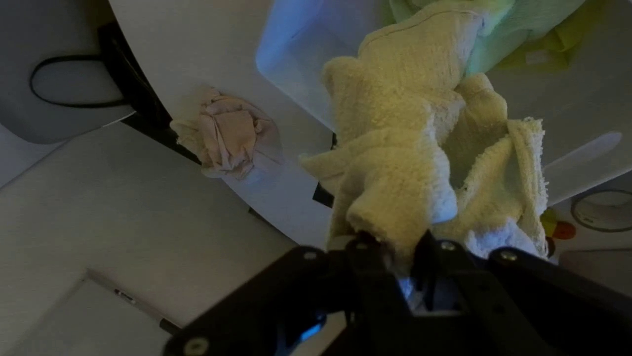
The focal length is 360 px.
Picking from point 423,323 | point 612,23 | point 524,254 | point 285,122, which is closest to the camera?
point 423,323

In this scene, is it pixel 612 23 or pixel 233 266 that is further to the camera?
pixel 233 266

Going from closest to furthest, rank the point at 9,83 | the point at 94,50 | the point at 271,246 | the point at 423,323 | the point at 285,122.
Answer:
the point at 423,323 < the point at 285,122 < the point at 9,83 < the point at 94,50 < the point at 271,246

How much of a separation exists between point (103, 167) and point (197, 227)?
0.653 m

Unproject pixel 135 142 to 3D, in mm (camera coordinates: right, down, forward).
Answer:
(-1098, -226, 2186)

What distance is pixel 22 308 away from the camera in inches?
62.58

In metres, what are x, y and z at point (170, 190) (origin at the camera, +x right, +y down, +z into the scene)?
(-0.826, 0.059, 2.037)

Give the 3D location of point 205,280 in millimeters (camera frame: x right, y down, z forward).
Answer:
(-558, 497, 1800)

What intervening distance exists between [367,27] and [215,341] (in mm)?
521

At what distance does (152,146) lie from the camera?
2.192m

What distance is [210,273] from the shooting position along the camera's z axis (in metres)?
1.823

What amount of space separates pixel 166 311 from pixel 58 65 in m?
1.176

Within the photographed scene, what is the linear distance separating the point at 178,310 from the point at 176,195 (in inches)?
25.07

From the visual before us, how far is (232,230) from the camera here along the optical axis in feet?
6.486

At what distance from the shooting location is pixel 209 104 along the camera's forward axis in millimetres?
792

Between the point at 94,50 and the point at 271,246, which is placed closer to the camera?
the point at 94,50

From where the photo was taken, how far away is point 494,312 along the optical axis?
8.7 cm

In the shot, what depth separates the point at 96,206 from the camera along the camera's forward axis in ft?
6.247

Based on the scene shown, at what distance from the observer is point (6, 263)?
1.680 m

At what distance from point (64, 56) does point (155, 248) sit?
1120 millimetres

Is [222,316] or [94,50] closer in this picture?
[222,316]

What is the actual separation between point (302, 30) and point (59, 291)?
1.771 m

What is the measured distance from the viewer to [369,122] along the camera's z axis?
0.160m
